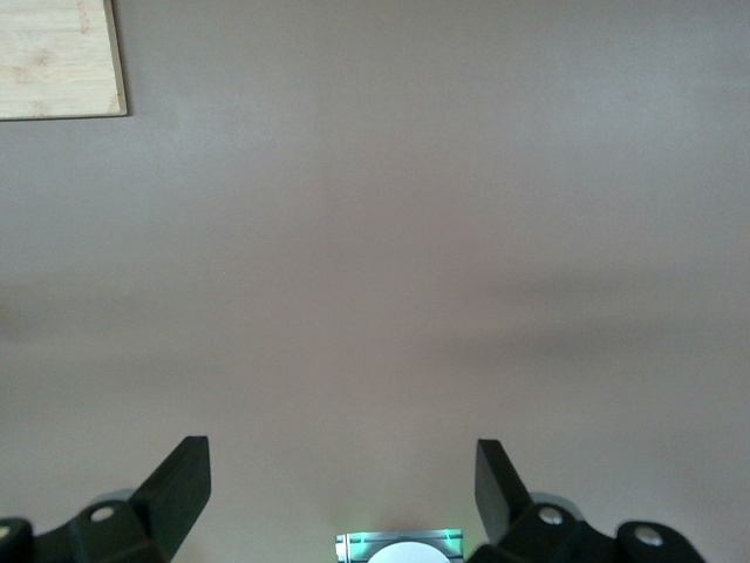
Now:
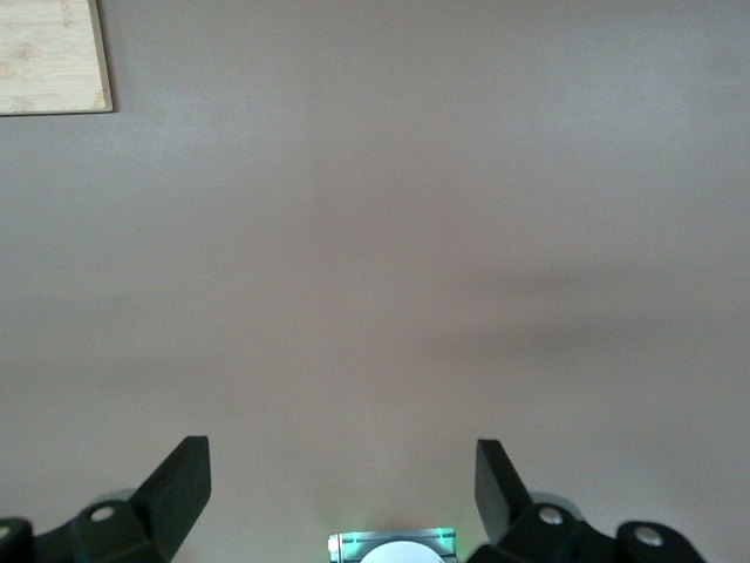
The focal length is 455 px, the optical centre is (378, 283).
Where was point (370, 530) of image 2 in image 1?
[378, 531]
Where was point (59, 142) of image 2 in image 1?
[75, 145]
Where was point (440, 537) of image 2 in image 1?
[447, 539]
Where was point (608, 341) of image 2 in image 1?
[616, 343]
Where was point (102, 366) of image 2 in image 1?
[114, 365]
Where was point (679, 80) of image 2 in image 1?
[687, 81]
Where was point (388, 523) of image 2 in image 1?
[395, 524]
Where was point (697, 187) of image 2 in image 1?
[706, 188]
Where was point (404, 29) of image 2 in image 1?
[413, 33]
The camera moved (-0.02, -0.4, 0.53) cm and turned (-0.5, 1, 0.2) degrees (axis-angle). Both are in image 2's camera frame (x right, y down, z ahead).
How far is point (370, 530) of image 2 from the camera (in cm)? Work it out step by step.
In image 1: (378, 531)
Lens distortion: small
Without the rotation = (378, 531) rotated by (0.5, -1, -0.2) degrees = (371, 526)
Parallax in y = 526 − 530 = -4 px, too small to triangulate
Depth by eye ≈ 68.7 cm
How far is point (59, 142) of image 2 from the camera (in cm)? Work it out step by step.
In image 1: (75, 145)
Lens distortion: small
Without the rotation = (75, 145) rotated by (0.5, -1, -0.2) degrees = (62, 140)
Parallax in x = 62 − 59 = 3 px, too small to triangulate
Depth by eye ≈ 54.9 cm
